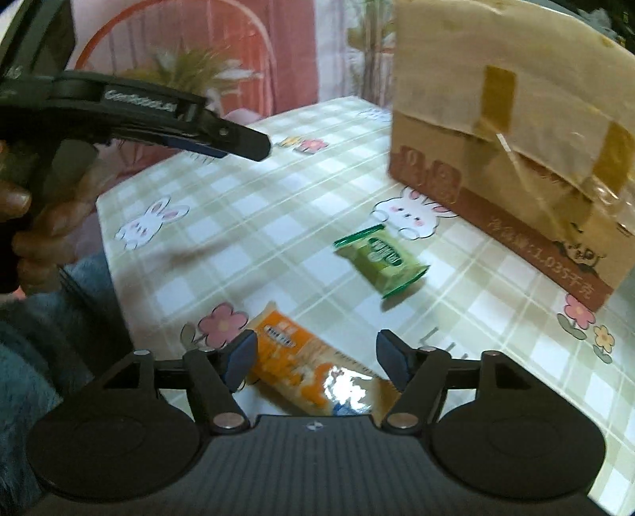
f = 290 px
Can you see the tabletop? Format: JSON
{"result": true}
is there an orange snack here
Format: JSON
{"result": true}
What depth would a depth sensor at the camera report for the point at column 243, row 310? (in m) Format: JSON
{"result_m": 0.221}
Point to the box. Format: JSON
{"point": [496, 131]}
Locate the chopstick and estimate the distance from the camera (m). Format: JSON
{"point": null, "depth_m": null}
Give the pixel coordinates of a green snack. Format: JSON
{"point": [379, 260]}
